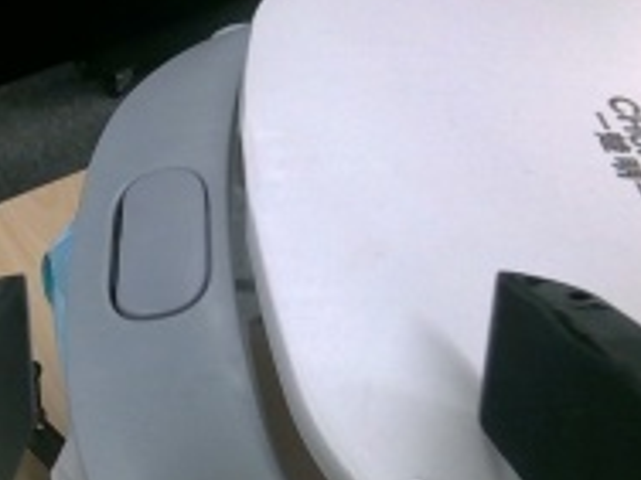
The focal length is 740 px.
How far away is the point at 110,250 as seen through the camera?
0.155 metres

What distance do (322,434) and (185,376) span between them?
0.090 ft

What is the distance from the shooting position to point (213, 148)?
0.565ft

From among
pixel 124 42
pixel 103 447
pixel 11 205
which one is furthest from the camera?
pixel 124 42

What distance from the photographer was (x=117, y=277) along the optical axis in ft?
0.492

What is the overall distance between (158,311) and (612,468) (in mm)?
87

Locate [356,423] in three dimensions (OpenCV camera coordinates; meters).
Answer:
(0.005, 0.027, 0.110)

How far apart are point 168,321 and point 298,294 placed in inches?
1.00

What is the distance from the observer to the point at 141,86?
194 millimetres

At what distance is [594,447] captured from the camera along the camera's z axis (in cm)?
8.3

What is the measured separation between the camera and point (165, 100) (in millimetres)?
187

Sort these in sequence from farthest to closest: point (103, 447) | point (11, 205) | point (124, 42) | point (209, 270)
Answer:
point (124, 42) → point (11, 205) → point (209, 270) → point (103, 447)

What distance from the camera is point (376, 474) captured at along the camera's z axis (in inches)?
3.97

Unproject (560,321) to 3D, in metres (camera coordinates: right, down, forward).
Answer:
(0.027, 0.010, 0.090)

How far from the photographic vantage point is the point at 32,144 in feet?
5.102

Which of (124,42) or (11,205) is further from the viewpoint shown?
(124,42)

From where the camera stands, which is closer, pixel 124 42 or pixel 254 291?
pixel 254 291

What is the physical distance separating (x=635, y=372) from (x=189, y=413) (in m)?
0.074

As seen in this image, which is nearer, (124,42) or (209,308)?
(209,308)

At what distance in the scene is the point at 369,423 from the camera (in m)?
0.109

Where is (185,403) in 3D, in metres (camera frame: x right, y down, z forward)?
(-0.024, 0.029, 0.128)
